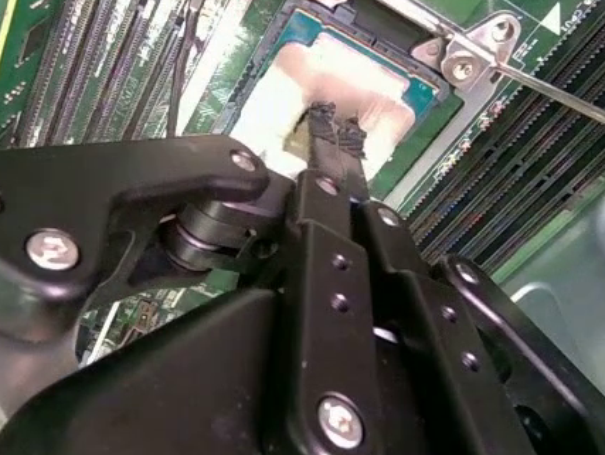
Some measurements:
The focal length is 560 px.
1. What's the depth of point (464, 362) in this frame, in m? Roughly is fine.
0.09 m
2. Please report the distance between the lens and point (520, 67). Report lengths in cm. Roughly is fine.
15 cm
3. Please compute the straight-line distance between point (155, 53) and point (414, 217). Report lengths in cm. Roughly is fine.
10 cm
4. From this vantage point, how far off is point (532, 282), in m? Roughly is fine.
0.19 m
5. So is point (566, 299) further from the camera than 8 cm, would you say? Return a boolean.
true
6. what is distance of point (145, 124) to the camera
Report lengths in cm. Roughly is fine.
16 cm
